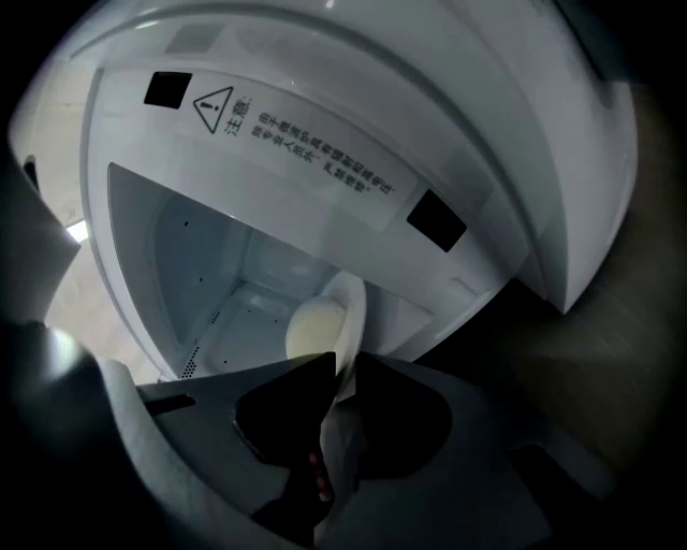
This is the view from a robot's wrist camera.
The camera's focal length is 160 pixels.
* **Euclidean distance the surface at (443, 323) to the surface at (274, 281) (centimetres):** 38.1
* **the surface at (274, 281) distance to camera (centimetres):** 38.2
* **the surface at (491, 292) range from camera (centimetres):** 7.2
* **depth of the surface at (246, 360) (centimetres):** 24.3
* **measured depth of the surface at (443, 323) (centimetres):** 8.3
